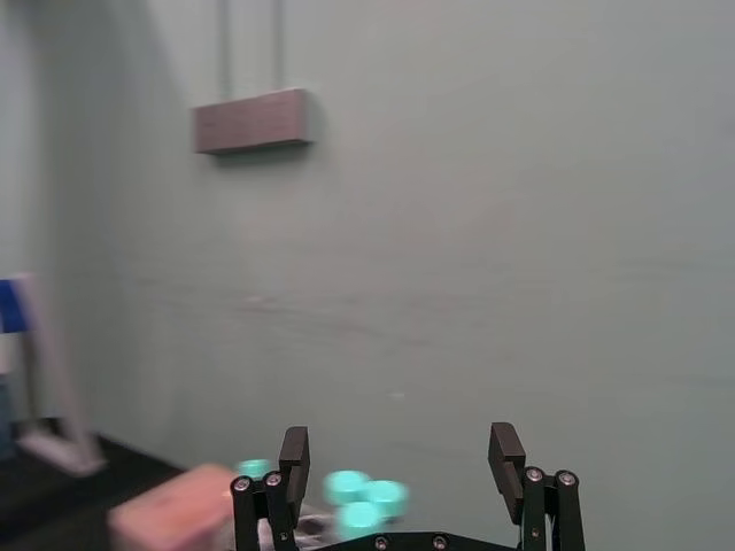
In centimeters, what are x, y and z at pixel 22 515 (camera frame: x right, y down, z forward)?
(-39.9, 27.8, 52.0)

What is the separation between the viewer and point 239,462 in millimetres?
973

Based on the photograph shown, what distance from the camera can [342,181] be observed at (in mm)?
781

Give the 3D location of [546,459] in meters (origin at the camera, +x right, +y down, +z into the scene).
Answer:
(0.264, 0.271, 0.663)

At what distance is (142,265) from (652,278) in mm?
1022

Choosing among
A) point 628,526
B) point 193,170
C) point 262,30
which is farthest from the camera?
point 193,170

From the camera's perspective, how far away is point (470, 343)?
2.300 ft

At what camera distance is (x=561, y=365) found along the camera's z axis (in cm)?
64.2

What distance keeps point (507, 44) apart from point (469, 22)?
6.8 centimetres

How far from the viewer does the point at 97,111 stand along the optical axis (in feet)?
3.566

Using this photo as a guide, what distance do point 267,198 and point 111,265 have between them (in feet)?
1.742

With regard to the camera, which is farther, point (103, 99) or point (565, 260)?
point (103, 99)

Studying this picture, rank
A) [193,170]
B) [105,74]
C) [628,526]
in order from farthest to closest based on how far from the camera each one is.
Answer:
[105,74], [193,170], [628,526]

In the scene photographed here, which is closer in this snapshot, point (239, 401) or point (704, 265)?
point (704, 265)

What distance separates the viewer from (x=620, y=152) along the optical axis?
58.1cm

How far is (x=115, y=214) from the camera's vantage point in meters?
1.096

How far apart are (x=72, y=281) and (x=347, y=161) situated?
0.910 meters

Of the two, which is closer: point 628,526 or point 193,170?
point 628,526

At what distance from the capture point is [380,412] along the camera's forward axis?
78.9cm

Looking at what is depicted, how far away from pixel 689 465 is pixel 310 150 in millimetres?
734

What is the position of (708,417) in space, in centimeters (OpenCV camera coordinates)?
(43.1, 17.8, 56.7)

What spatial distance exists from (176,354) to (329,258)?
48.4cm

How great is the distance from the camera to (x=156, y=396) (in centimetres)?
109.1
